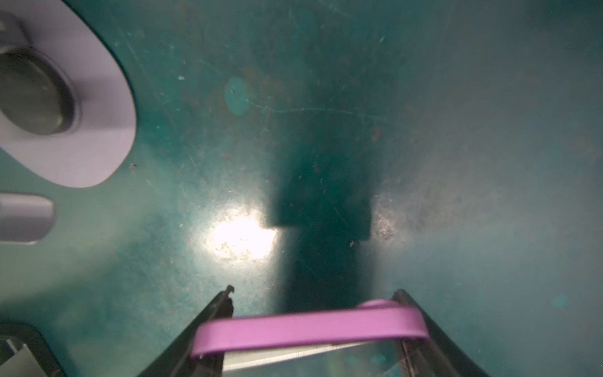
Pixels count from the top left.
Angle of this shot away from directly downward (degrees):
23
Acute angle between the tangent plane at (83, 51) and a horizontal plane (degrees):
2
